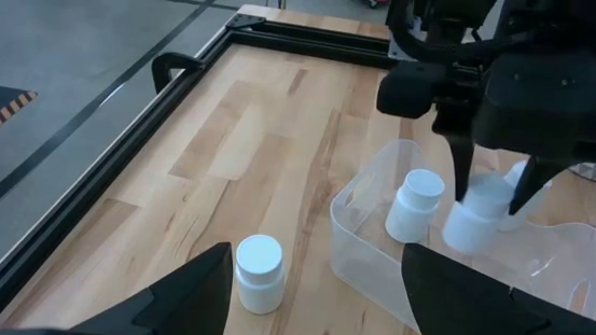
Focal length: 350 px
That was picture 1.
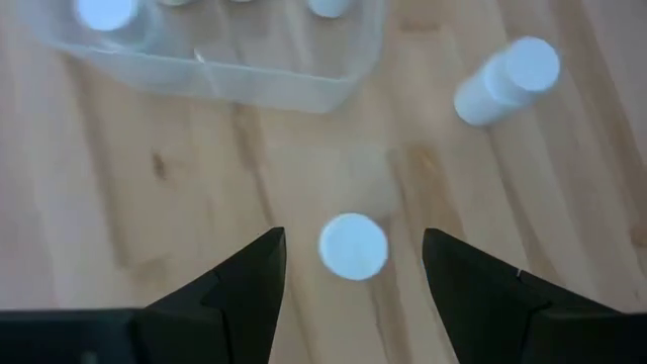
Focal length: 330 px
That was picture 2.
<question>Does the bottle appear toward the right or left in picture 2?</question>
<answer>right</answer>
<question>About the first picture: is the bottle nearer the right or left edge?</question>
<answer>right</answer>
